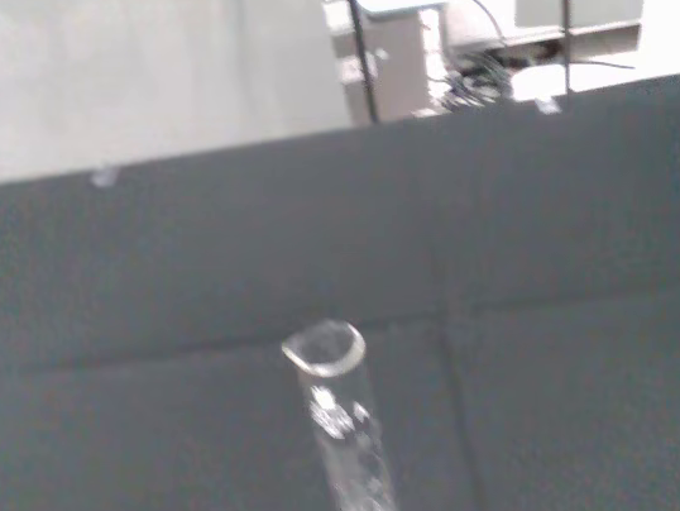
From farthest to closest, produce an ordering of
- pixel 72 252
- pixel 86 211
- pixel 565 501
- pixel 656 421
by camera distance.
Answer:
pixel 86 211 → pixel 72 252 → pixel 656 421 → pixel 565 501

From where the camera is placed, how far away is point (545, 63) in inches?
100.16

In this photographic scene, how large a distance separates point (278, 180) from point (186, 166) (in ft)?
0.410

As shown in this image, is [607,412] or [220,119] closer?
[607,412]

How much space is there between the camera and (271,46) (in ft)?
6.001

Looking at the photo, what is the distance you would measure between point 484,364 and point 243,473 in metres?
0.183

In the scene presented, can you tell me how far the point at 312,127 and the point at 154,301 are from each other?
132.2 cm

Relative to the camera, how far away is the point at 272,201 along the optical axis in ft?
2.562

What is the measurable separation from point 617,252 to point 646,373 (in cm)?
13.7

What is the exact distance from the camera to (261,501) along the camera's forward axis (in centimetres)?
48.8

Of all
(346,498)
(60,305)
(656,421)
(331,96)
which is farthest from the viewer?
(331,96)

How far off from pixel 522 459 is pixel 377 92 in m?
1.735

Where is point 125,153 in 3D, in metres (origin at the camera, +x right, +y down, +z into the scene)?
(-0.535, -0.255, 1.942)

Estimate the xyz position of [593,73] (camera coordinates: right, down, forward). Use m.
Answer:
(0.791, -0.568, 2.425)

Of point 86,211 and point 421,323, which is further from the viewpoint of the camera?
point 86,211

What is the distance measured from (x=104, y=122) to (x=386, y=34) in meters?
0.756

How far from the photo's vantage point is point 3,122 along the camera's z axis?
1.874 metres

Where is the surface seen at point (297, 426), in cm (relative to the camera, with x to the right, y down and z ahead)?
(-2.9, 11.8, 53.2)

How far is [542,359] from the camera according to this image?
0.543 meters

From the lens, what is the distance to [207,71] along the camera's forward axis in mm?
1848

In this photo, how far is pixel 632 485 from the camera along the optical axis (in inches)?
17.78

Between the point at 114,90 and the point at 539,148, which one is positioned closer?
the point at 539,148

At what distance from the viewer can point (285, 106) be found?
6.269 feet
